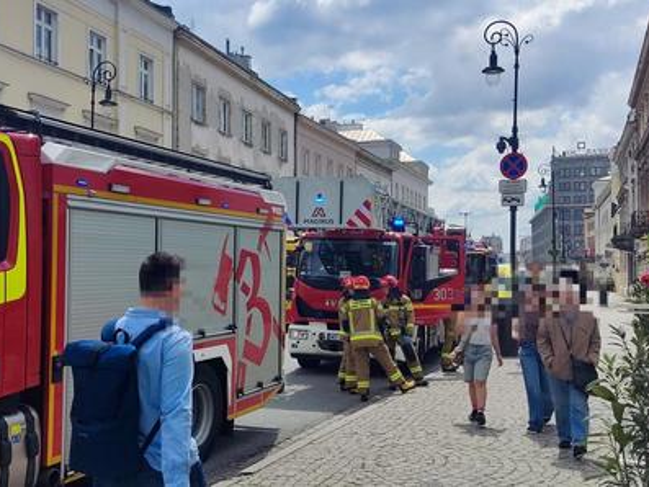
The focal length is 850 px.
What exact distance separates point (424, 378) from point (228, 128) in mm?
26256

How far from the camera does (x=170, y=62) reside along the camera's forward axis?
31.7 meters

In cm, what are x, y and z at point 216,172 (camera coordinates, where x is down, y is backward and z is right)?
(-65, -776, -99)

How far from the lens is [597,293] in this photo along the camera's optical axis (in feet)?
29.0

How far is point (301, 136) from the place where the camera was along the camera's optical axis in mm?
49350

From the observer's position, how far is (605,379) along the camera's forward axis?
167 inches

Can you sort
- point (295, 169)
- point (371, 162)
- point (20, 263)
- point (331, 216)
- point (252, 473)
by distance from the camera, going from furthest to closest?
point (371, 162) > point (295, 169) > point (331, 216) > point (252, 473) > point (20, 263)

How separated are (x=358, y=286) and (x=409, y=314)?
1.89 meters

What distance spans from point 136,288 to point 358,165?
183 feet

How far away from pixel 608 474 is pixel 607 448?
313mm

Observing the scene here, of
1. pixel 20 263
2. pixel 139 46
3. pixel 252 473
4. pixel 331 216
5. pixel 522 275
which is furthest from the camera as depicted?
pixel 139 46

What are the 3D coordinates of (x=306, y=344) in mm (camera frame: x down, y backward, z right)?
(1630, -13788, -296)

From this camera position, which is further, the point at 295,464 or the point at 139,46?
the point at 139,46

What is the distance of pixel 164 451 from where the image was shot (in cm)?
346

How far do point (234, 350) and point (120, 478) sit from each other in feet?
13.4

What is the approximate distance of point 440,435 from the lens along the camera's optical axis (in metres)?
8.49

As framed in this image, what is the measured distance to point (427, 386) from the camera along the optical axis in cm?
1233

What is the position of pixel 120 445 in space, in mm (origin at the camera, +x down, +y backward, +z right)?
(839, -3485, -849)

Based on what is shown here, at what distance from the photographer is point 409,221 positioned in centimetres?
1710

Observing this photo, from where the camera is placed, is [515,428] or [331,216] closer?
[515,428]

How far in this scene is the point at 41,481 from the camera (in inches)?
208

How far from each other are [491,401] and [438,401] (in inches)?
25.3

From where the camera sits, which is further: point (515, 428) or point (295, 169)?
point (295, 169)
